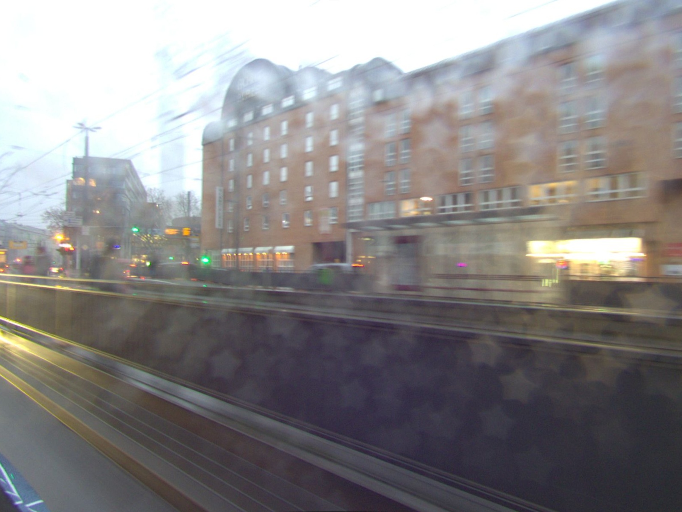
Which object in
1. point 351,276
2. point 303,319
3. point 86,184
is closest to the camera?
point 303,319

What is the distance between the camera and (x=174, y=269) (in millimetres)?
31305

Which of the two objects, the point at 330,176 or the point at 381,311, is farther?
the point at 330,176

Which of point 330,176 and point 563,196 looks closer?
point 563,196

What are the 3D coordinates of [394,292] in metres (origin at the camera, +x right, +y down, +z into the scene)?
(2.09, 1.43, 16.88)

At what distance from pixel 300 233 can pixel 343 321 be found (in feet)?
125

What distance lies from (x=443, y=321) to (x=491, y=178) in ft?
91.8

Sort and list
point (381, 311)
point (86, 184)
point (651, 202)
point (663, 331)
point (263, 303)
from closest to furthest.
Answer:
point (663, 331) < point (381, 311) < point (263, 303) < point (651, 202) < point (86, 184)

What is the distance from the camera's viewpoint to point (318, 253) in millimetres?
48642

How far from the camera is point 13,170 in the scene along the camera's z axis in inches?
553

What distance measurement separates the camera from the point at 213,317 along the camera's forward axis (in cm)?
1245

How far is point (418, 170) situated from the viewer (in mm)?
38874

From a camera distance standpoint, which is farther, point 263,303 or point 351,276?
point 351,276

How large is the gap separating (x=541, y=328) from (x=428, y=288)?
5.95 meters

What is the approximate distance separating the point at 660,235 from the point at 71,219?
51.2m

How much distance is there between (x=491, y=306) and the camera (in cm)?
1275

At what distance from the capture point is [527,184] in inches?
1279

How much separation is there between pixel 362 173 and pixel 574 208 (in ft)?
71.9

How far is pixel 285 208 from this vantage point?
51.1 metres

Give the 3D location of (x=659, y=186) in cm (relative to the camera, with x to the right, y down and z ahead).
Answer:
(2021, -431, 2722)

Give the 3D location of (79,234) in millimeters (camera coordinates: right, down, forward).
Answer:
(-24630, -1918, 39863)

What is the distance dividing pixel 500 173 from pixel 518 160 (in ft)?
5.19

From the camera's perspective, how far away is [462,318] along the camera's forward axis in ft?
37.6
